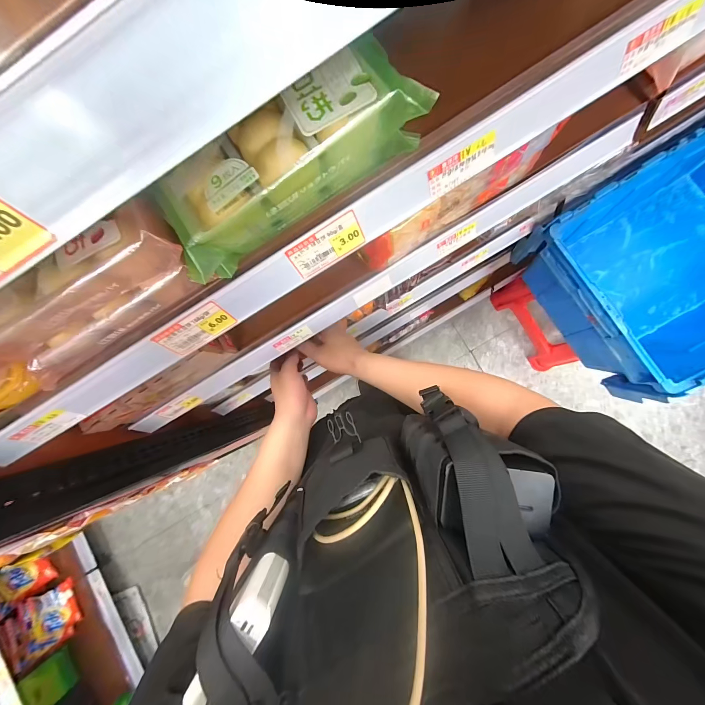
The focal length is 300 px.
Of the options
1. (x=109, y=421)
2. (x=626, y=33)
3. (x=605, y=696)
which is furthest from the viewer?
(x=109, y=421)

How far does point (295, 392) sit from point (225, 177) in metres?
0.342

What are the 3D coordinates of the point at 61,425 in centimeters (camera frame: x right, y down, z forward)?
(-30.7, 7.7, 32.1)

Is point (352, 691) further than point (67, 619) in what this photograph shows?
No

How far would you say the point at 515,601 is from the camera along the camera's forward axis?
15.7cm

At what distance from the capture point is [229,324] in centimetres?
30.2

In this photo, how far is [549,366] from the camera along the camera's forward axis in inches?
51.19

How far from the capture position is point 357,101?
0.577ft

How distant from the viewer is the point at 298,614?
0.683ft

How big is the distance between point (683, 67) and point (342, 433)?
61.7 cm

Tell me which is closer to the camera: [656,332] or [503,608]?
[503,608]

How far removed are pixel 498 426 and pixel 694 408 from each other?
1550mm

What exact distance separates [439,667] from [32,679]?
7.080 feet

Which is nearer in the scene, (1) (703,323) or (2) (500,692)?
(2) (500,692)

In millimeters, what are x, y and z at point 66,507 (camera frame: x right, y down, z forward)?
(-386, 209, 411)

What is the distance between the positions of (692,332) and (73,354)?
1.158 m

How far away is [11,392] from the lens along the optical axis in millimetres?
252

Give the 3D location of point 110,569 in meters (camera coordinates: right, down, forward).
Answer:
(-1.229, 1.103, 1.549)

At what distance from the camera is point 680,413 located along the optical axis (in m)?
1.249

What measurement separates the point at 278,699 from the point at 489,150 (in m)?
0.415

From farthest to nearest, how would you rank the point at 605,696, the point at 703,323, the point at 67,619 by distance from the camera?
1. the point at 67,619
2. the point at 703,323
3. the point at 605,696

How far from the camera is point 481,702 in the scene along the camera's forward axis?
5.39 inches

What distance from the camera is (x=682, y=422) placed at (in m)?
1.242
